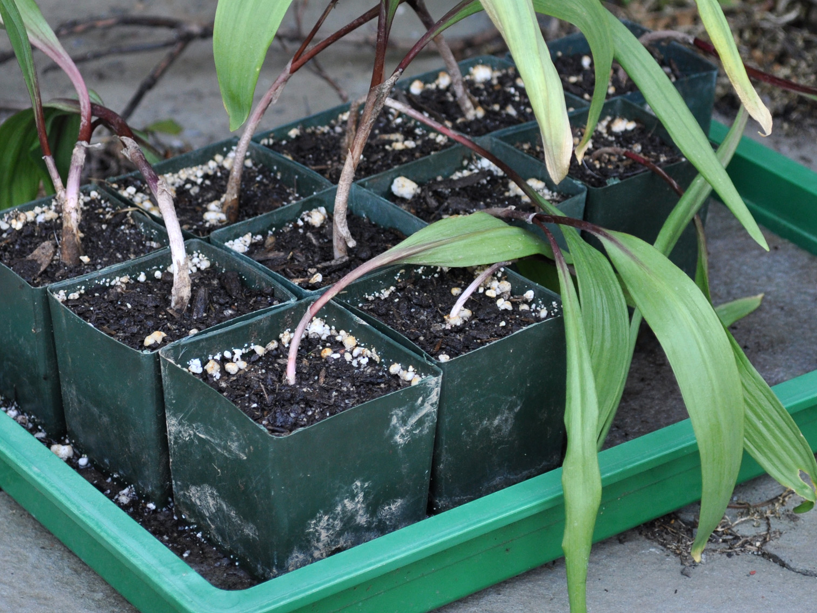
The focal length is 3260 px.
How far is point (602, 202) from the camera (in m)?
1.708
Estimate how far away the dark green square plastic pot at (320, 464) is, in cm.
151.0
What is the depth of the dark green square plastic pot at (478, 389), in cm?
155.6
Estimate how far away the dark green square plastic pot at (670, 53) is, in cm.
182.8
